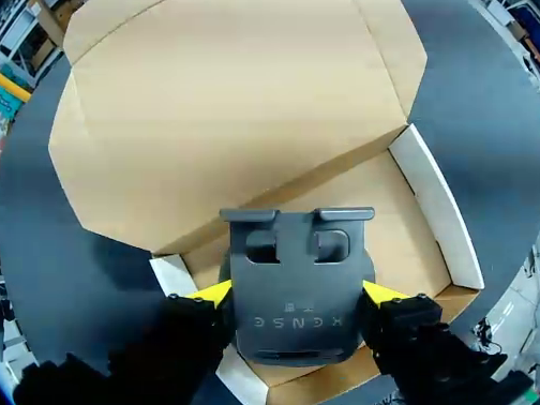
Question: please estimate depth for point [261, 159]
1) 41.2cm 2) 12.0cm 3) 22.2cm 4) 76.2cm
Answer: 2)

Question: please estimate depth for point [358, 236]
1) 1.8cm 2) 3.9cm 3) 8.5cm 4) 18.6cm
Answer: 3)

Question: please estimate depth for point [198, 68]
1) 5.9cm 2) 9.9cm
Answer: 2)

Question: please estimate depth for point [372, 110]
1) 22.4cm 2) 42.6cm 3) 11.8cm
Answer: 3)

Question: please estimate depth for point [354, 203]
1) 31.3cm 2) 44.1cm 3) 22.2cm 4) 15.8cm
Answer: 4)

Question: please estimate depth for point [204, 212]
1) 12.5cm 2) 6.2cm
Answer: 1)

